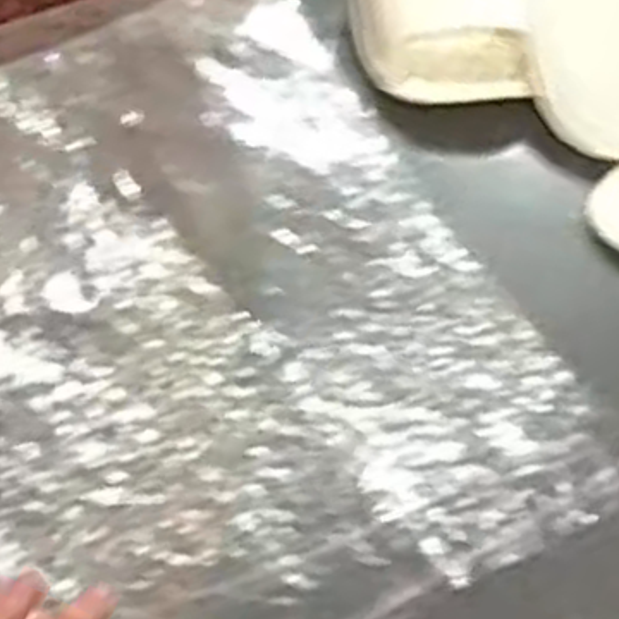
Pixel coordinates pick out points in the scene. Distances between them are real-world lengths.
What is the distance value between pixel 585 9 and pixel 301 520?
0.344 meters

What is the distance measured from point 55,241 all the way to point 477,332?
22.0 centimetres

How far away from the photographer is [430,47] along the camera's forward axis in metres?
0.720

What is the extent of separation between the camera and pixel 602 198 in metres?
0.683

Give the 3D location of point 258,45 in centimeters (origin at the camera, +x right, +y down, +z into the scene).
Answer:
(-2.9, -15.3, 72.0)

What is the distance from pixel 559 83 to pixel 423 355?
0.599ft

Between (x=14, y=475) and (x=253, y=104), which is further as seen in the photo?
(x=253, y=104)

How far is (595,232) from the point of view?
26.53 inches

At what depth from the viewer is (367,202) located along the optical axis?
2.194ft

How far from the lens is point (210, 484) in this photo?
0.575 m

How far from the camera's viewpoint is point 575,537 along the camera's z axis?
1.856 feet

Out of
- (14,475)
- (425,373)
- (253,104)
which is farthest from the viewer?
(253,104)

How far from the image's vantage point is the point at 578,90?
2.280 ft

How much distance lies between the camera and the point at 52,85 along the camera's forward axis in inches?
27.34

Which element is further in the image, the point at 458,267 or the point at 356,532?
the point at 458,267

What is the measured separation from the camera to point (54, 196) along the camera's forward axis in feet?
2.163

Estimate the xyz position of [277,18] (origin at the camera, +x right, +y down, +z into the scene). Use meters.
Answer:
(-0.019, -0.172, 0.733)

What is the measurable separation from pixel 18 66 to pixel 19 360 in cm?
19.9

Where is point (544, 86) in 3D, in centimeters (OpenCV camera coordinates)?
(12.9, -12.3, 70.0)

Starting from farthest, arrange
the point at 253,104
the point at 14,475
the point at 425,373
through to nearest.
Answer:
the point at 253,104, the point at 425,373, the point at 14,475

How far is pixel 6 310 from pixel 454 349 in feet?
0.730

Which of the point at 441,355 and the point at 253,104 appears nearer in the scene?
the point at 441,355

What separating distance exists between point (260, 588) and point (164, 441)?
3.23 inches
